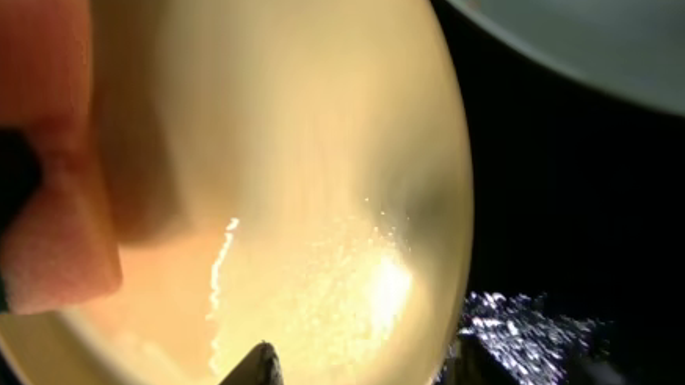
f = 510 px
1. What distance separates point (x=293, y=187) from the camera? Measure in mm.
134 millimetres.
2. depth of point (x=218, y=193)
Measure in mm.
About 145 millimetres from the camera.
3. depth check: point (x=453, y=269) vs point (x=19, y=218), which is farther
Point (x=19, y=218), I'd say.
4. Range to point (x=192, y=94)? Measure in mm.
It's 141 millimetres away.
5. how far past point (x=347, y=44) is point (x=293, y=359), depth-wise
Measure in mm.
Point (x=293, y=359) sits 24 millimetres further back.
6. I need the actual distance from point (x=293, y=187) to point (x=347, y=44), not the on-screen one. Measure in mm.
Estimated: 39 millimetres.
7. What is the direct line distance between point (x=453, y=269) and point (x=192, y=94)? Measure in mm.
Best guess: 85 millimetres.
